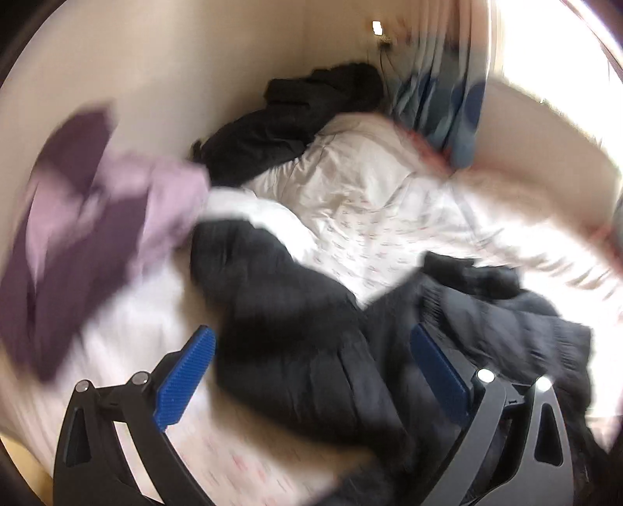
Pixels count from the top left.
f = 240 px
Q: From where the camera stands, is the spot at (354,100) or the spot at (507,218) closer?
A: the spot at (507,218)
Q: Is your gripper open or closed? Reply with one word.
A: Open
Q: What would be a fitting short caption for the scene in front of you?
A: Clothes strewn across an unmade bed
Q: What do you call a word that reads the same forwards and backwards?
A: A palindrome
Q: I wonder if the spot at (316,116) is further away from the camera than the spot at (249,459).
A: yes
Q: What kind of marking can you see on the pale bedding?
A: It has a faint, small reddish-pink print scattered over it.
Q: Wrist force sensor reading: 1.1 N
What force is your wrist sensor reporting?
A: 1.1 N
